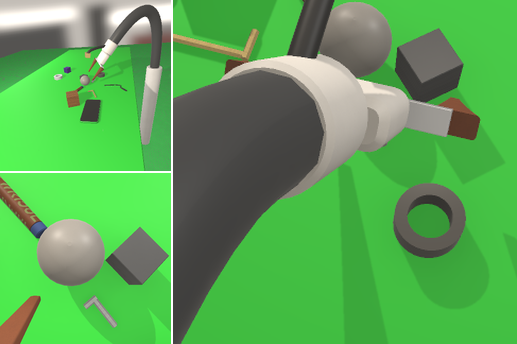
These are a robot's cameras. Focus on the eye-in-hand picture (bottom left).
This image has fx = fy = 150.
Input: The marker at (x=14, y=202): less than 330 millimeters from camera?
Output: yes
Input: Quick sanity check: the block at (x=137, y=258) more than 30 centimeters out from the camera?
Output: no
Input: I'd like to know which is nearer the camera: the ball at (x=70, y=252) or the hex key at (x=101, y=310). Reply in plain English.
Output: Comparing the ball at (x=70, y=252) and the hex key at (x=101, y=310), the smaller distance from the camera belongs to the ball.
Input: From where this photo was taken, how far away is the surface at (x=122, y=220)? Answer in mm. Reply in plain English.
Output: From where the picture was taken, the surface at (x=122, y=220) is about 166 millimeters away.
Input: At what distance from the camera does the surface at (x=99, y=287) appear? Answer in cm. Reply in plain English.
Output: Relative to the camera, the surface at (x=99, y=287) sits at a depth of 15.2 centimeters.
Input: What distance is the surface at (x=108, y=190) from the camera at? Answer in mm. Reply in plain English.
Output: Along the camera's viewing axis, the surface at (x=108, y=190) is 172 millimeters out.
